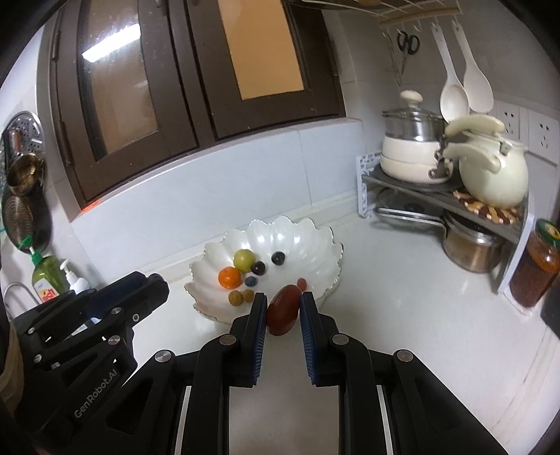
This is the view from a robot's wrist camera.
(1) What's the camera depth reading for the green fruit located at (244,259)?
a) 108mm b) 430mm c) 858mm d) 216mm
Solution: b) 430mm
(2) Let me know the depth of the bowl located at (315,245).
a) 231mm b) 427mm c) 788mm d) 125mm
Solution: b) 427mm
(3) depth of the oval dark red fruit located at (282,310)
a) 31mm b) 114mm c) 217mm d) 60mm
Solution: b) 114mm
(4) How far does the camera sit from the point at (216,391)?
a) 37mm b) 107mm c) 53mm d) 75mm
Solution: c) 53mm
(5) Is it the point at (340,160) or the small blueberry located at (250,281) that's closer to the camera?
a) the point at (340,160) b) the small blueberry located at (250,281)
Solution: b) the small blueberry located at (250,281)
